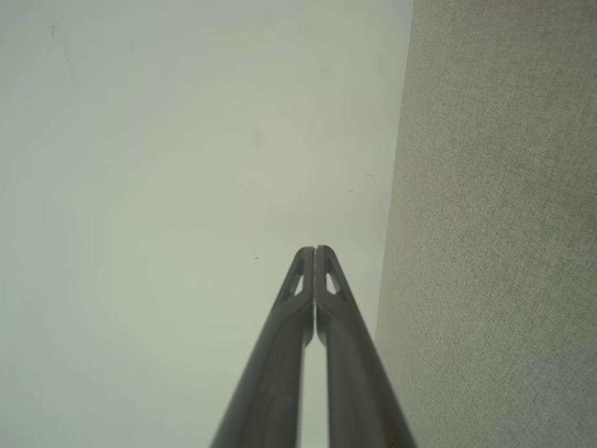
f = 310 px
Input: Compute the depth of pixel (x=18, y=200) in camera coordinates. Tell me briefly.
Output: 0.407 m.
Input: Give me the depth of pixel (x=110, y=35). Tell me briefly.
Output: Somewhere near 0.368 m.
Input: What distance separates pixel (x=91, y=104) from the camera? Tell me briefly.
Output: Close to 0.370 m.
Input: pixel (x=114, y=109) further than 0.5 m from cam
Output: No
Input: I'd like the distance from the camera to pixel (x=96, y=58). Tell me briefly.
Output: Maybe 0.363 m.
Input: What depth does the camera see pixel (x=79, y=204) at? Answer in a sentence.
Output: Its depth is about 0.401 m.
